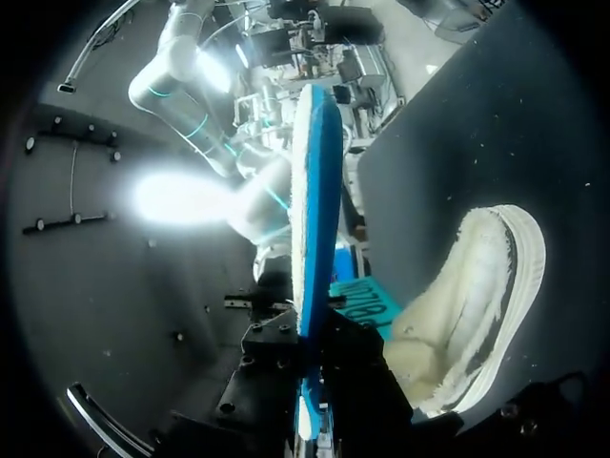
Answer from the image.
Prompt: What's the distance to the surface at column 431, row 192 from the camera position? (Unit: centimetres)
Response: 23.2

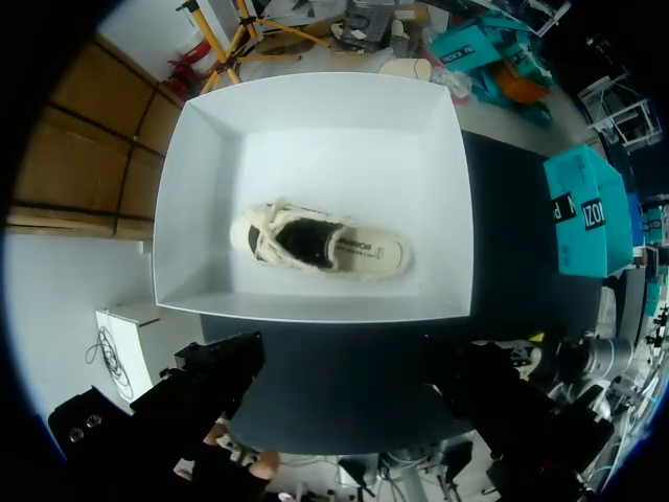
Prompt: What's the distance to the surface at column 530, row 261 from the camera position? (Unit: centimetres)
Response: 34.5

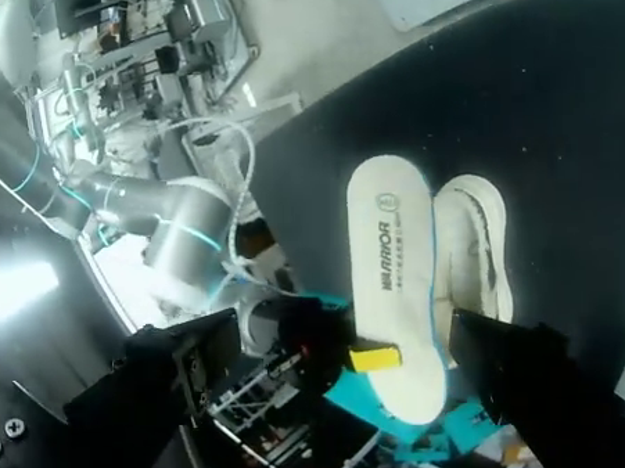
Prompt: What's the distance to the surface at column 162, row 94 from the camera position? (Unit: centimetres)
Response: 263.2

